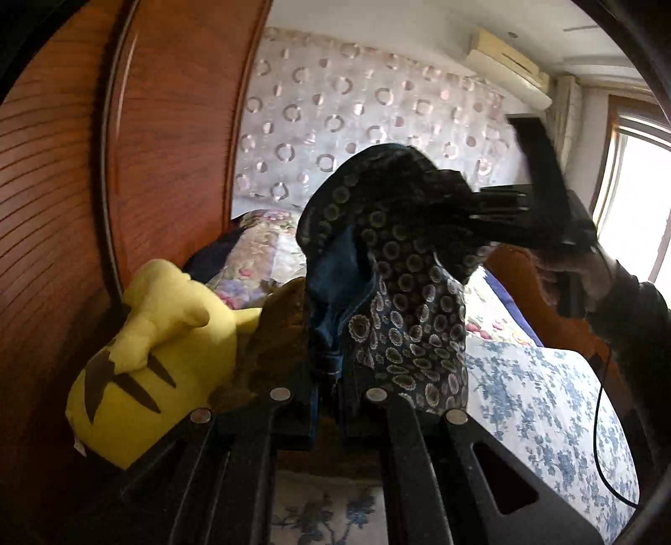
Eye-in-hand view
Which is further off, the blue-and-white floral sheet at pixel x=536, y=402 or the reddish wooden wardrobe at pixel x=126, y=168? reddish wooden wardrobe
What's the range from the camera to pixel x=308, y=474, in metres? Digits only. 0.156
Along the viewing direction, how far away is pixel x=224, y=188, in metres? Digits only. 0.976
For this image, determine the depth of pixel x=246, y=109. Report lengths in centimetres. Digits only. 157.0
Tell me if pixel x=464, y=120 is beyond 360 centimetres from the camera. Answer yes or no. no
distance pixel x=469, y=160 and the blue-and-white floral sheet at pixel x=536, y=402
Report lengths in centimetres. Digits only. 206.2
